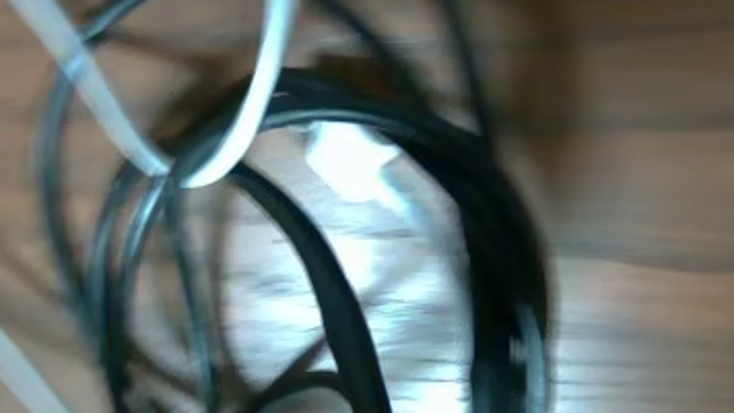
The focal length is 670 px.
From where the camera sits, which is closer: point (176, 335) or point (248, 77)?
point (248, 77)

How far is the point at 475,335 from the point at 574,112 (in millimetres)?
52

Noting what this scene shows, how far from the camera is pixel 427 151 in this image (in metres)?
0.13

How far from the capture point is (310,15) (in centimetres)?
13.5

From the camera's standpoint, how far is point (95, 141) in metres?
0.15

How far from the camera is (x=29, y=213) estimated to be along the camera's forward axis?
0.17 m

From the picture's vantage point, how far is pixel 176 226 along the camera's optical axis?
0.16 meters

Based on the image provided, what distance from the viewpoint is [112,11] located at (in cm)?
14.3

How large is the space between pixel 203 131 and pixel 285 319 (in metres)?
0.05

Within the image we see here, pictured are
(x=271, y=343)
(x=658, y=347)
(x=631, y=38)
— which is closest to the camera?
(x=631, y=38)

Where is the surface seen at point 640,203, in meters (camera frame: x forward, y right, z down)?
(0.134, 0.055, 0.000)

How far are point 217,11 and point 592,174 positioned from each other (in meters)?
0.08

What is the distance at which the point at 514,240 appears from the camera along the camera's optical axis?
0.14m

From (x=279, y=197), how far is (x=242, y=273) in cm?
2.5

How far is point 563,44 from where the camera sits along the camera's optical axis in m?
0.13

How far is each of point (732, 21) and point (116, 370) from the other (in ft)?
0.54

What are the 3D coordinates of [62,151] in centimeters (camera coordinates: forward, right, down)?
(15.8, -7.2, -1.3)

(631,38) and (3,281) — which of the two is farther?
(3,281)

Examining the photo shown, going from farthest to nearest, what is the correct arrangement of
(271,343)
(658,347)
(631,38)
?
(271,343) > (658,347) > (631,38)

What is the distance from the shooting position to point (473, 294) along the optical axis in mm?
144

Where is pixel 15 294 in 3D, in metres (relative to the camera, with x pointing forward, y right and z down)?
(0.178, -0.095, 0.024)

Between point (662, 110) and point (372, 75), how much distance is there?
5.6 centimetres

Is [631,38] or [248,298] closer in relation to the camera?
[631,38]
